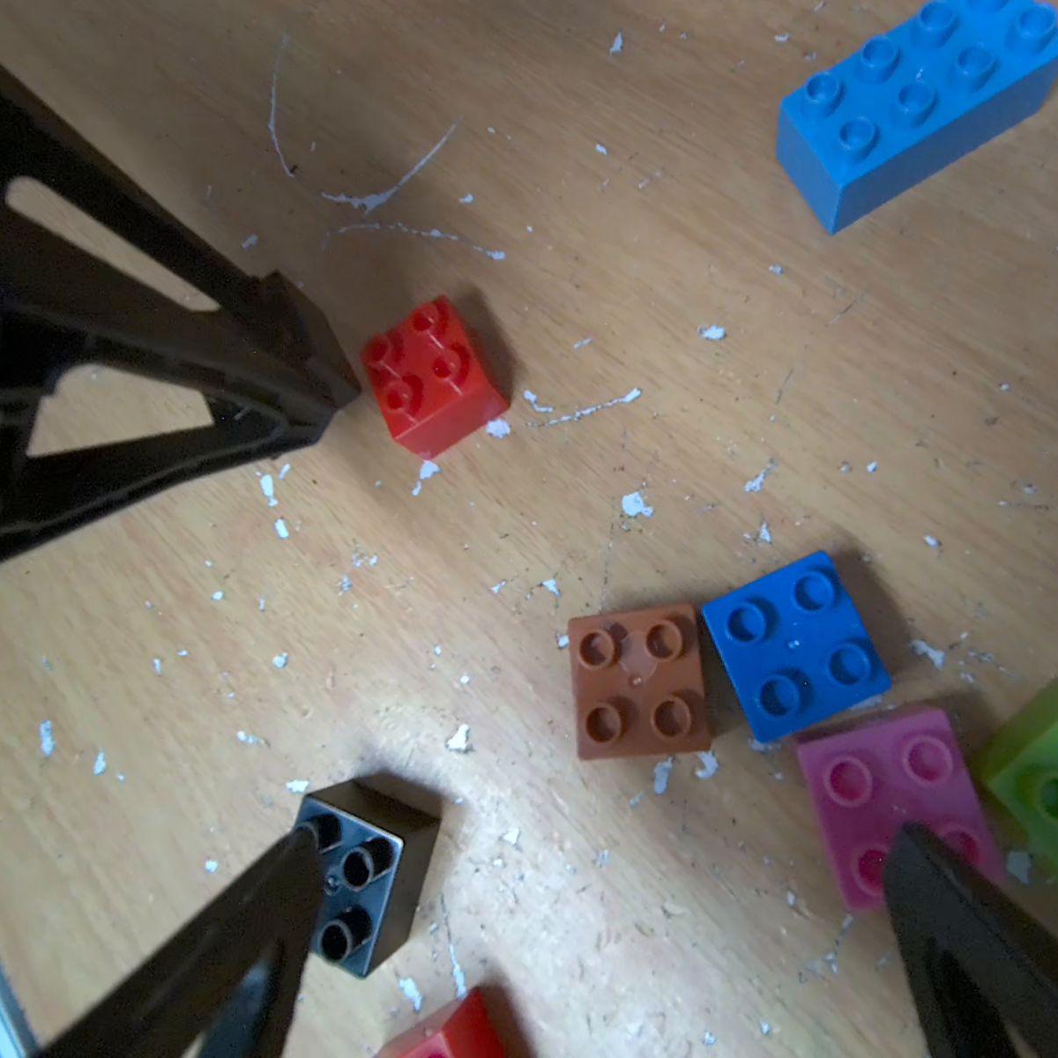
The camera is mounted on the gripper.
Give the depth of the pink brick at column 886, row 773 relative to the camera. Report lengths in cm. 12.5 cm
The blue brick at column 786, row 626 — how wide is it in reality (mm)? 31 mm
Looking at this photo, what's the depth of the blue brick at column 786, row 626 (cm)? 13.5 cm
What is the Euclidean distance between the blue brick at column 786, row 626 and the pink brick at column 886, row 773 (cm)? 3.4 cm
